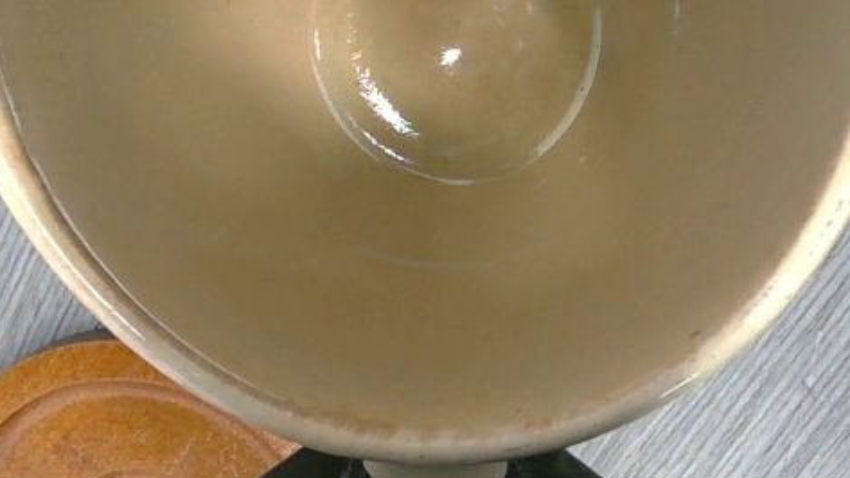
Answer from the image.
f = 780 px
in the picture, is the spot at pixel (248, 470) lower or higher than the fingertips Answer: Lower.
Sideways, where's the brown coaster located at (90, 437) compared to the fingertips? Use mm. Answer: Left: 84 mm.
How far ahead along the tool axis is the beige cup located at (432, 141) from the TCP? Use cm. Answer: 3.1 cm.
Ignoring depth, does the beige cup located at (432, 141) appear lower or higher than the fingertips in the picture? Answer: Higher.
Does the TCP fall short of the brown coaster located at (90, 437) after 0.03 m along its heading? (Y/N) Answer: N.
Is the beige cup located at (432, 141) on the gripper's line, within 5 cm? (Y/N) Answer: Y.
